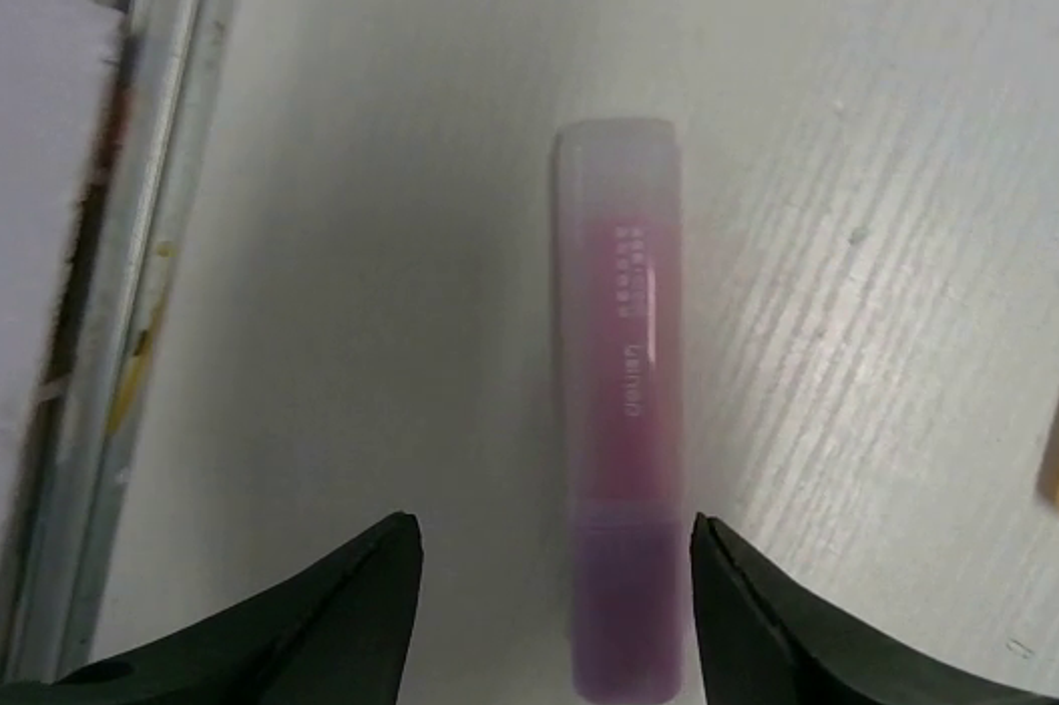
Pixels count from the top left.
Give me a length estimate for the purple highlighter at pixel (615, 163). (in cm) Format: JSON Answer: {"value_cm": 11.7}
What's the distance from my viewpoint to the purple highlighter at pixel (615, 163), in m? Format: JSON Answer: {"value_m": 0.151}
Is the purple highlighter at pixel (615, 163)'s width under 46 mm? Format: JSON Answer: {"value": true}
